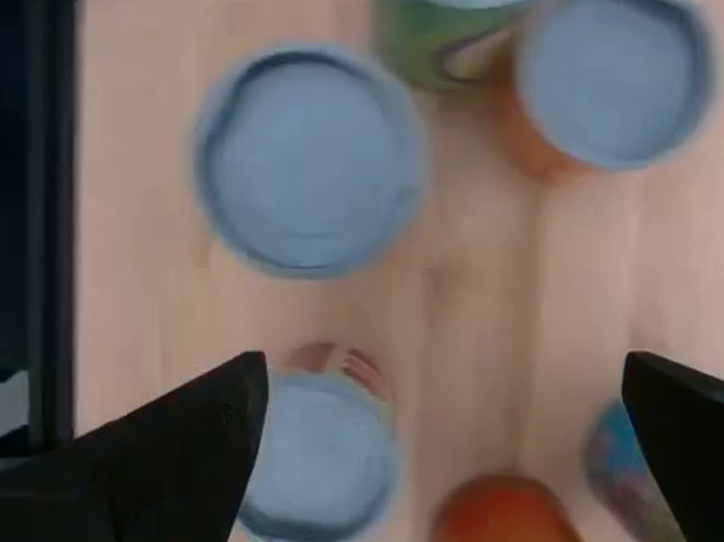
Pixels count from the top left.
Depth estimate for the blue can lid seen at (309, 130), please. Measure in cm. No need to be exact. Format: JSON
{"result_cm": 15}

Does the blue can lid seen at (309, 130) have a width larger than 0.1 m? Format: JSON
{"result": false}

